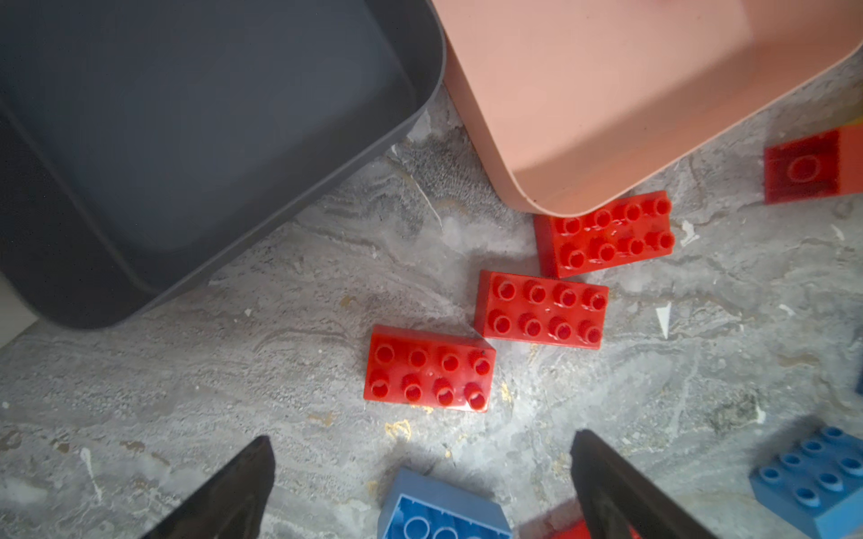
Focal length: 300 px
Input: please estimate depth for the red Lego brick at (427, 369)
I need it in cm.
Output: ~15.2 centimetres
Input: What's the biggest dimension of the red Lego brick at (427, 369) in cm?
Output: ~6.3 centimetres
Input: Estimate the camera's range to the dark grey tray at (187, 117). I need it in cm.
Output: ~14.7 centimetres
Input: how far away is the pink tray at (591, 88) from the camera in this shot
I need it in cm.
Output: ~16.4 centimetres
